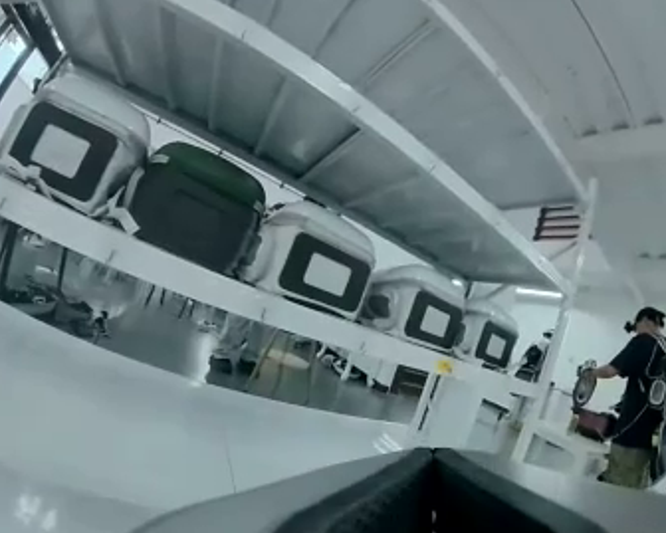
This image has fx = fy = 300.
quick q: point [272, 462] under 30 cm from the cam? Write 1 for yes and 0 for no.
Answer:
0
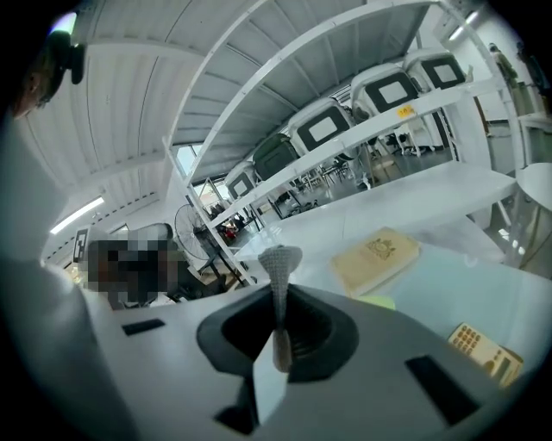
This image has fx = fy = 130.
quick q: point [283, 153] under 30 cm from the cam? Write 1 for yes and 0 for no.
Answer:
0
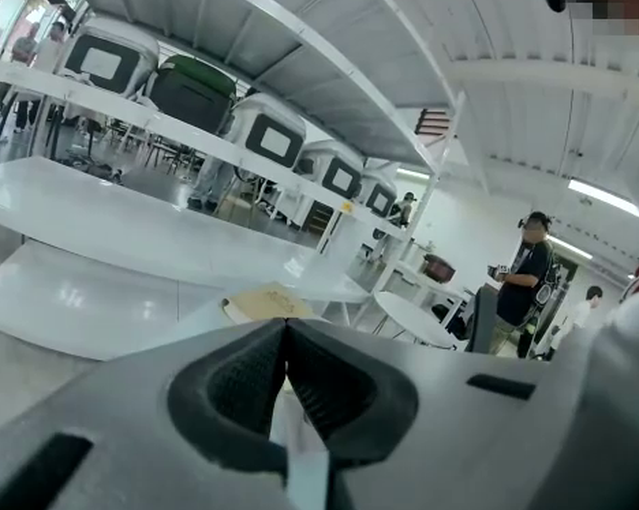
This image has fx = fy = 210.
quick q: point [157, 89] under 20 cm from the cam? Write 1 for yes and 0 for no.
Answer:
0
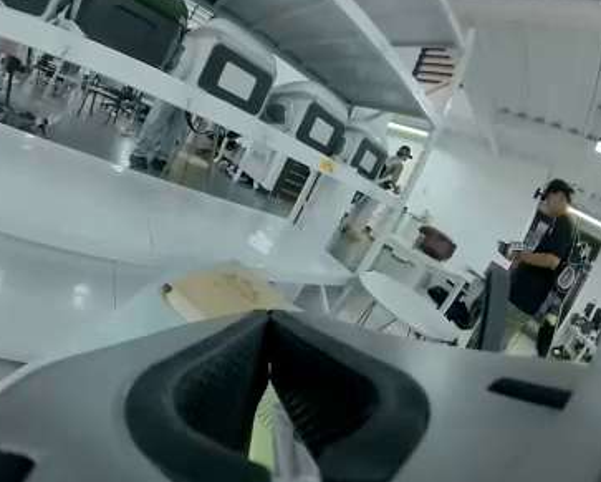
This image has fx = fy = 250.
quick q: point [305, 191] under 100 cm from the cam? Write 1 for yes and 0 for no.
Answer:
0
